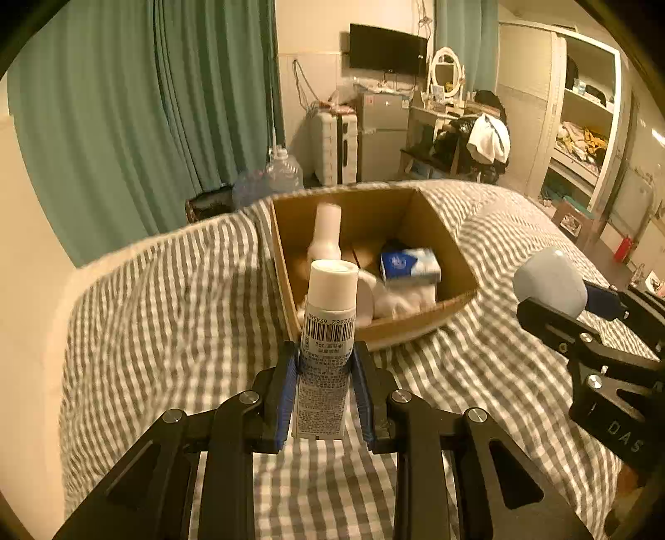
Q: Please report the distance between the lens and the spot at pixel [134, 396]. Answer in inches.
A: 10.3 in.
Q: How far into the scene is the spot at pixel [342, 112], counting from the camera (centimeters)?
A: 151.4 cm.
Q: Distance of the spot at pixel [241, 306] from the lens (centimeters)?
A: 34.2 cm.
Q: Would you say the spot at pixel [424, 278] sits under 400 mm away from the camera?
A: Yes.
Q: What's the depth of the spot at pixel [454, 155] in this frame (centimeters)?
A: 128.9 cm.
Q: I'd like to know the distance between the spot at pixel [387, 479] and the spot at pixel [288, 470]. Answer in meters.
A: 0.106 m.
